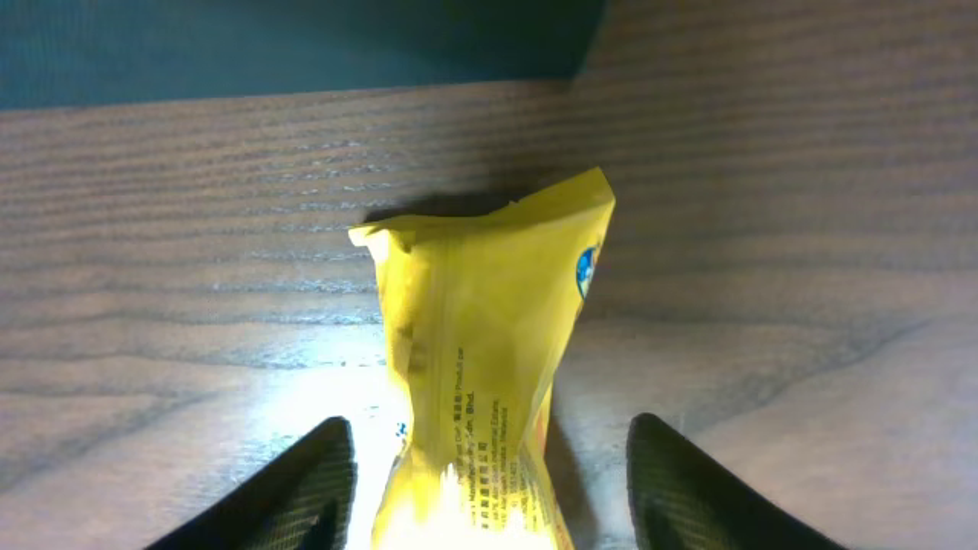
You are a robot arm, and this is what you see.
1. How far forward along the gripper's pointing direction does the yellow packet sit relative to the gripper's fingertips?
0.021 m.
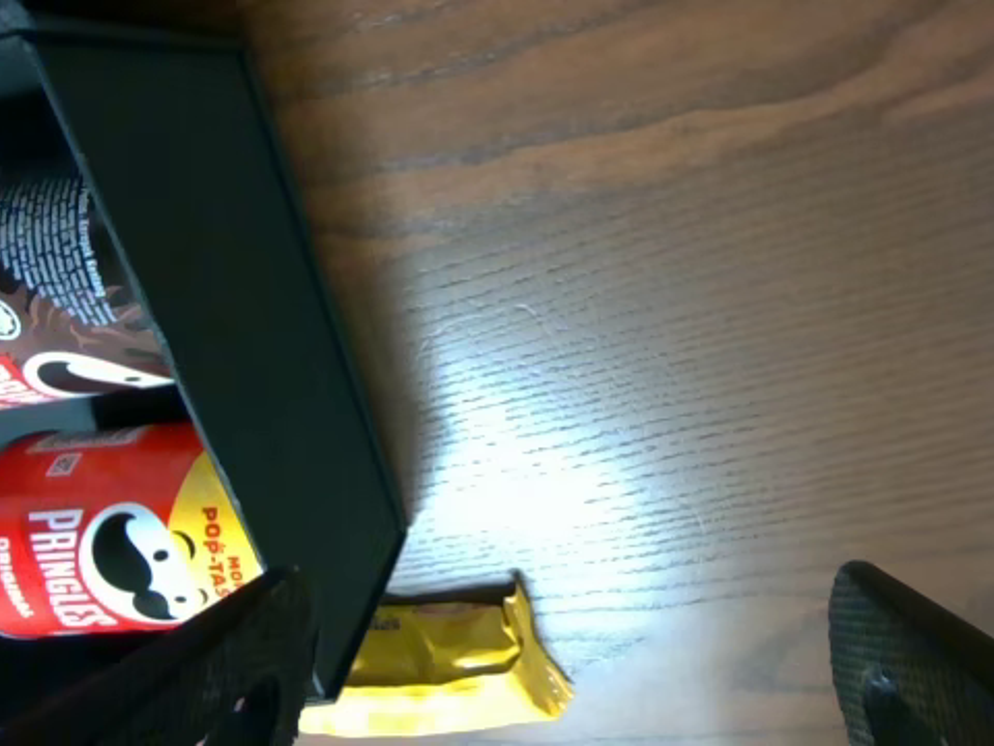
2. How far forward along the gripper's pointing direction does the yellow packet sit relative to the gripper's fingertips?
0.114 m.
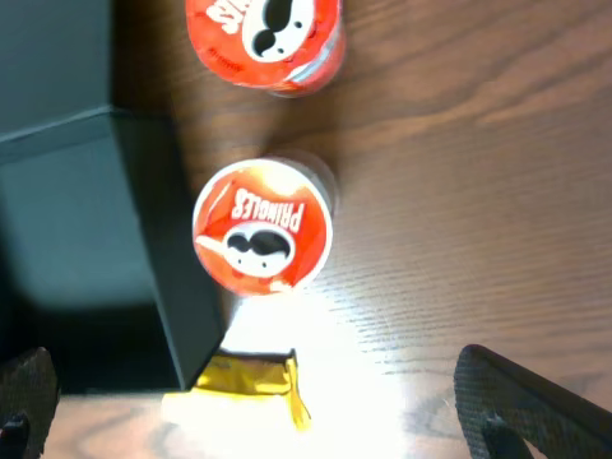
3. How far forward along the gripper's pointing direction does the container seen at [265, 203] sit relative to the gripper's fingertips?
0.120 m.
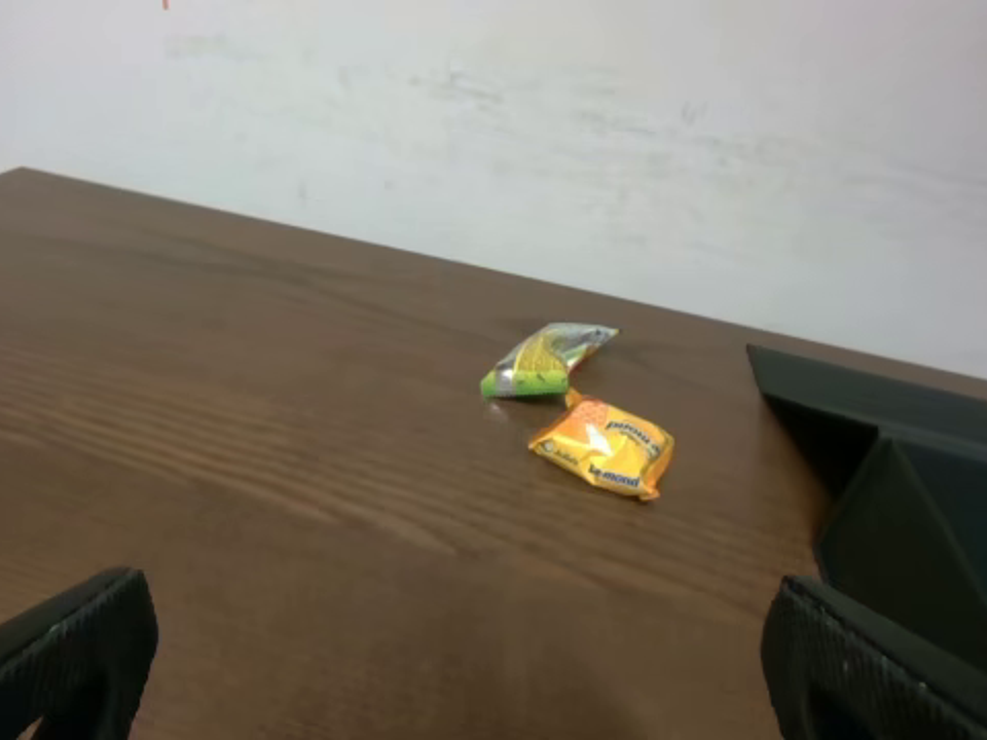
4. How far forward along the gripper's pointing direction does the yellow packet seen at [607, 445] sit relative to the gripper's fingertips?
0.251 m.
